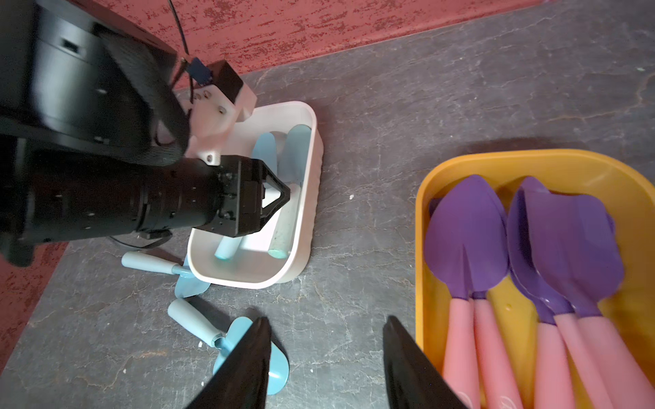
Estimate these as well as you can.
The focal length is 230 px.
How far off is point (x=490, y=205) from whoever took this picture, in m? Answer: 0.224
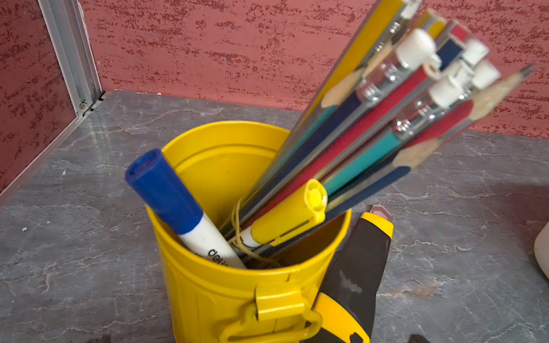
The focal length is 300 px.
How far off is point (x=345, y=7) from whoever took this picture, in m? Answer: 0.384
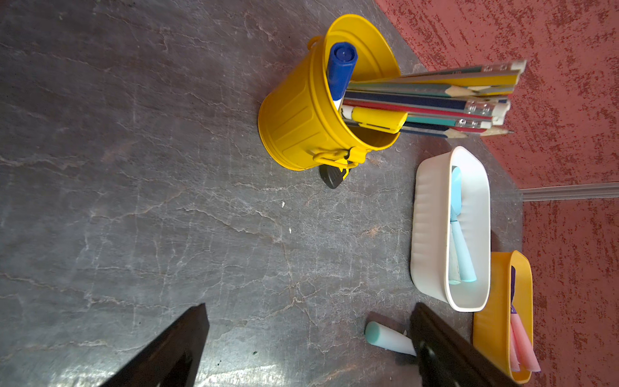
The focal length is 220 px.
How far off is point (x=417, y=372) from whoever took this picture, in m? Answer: 0.358
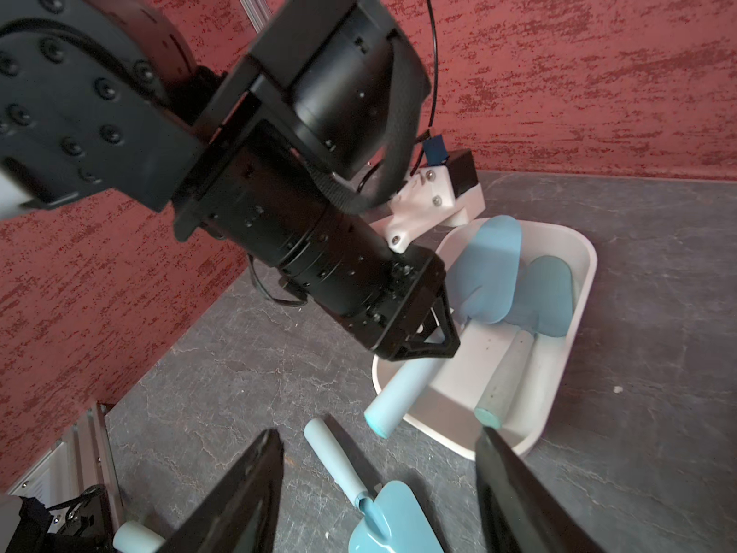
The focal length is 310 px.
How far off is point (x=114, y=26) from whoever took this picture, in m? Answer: 0.099
